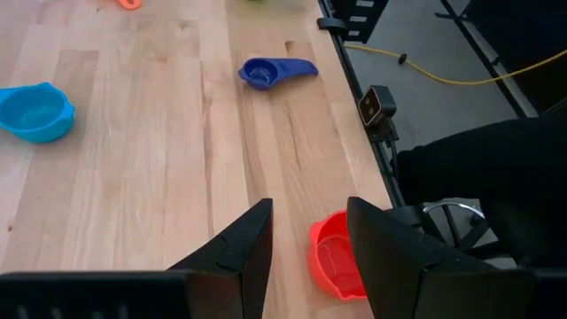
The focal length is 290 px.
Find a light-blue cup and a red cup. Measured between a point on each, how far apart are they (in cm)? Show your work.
Light-blue cup: at (36, 109), depth ≈ 33.3 cm
Red cup: at (333, 269), depth ≈ 31.4 cm
Gap in the image plane ≈ 38.9 cm
Depth gap = 33.3 - 31.4 = 1.9 cm
Total distance = √(gap in the image plane² + depth gap²) = √(38.9² + 1.9²) = 38.9 cm
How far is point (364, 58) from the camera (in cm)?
181.8
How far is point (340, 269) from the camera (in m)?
0.315
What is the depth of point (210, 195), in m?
0.332
